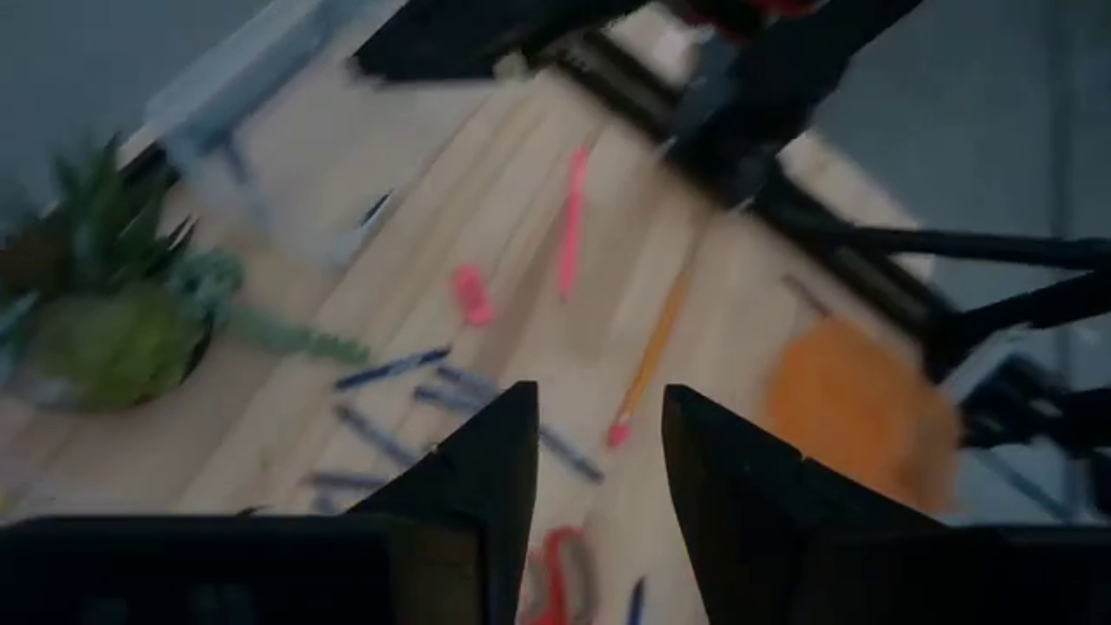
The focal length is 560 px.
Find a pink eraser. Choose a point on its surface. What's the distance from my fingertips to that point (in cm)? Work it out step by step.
Where the fingertips would meet: at (611, 415), depth ≈ 11.0 cm
Pink eraser: at (469, 283), depth ≈ 45.9 cm
Forward = object depth − fingertip depth = 45.9 − 11.0 = 34.9 cm
Right of the fingertips ≈ -8.3 cm
Down from the fingertips ≈ -4.7 cm
Straight-line distance = √(forward² + right² + down²) = √(34.9² + (-8.3)² + (-4.7)²) = 36.2 cm
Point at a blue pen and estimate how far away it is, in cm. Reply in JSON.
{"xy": [403, 365], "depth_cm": 41.5}
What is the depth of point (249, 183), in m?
0.410
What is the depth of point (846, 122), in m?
2.366
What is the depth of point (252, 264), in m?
0.394
